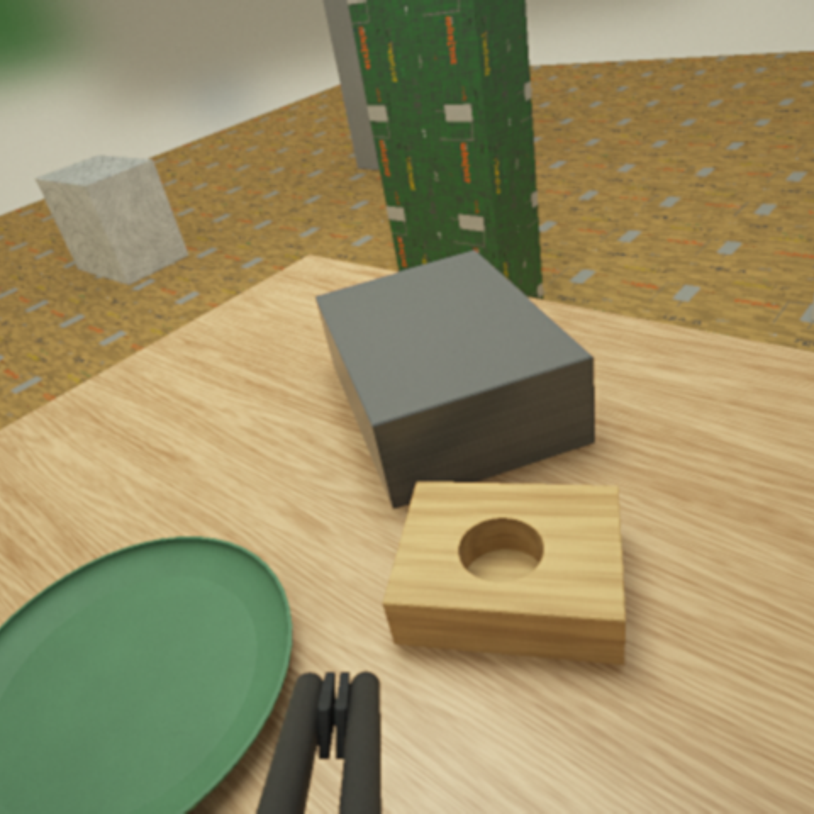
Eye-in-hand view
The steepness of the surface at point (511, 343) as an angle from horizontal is 0°.
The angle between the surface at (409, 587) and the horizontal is 0°.
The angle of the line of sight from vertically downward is 55°.
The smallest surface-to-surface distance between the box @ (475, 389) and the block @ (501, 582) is 1.3 centimeters.
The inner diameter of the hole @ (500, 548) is 3.2 centimeters.
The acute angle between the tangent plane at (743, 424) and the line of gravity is 90°.
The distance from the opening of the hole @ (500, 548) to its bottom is 1.8 centimeters.
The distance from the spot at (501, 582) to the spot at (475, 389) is 8.9 centimeters.
